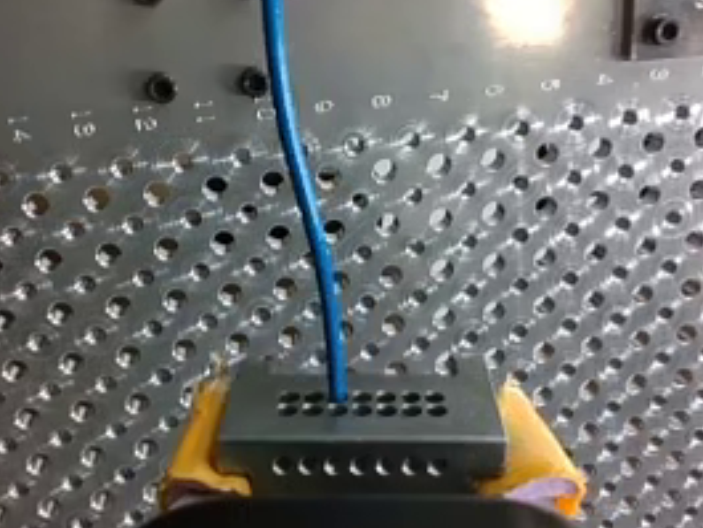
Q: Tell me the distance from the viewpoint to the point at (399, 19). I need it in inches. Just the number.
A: 10.6
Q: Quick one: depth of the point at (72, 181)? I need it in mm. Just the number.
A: 272
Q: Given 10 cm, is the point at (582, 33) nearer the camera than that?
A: no
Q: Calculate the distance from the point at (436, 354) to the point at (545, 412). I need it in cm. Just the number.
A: 5.6
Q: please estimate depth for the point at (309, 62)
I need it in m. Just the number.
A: 0.270
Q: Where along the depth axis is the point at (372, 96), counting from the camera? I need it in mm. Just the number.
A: 277
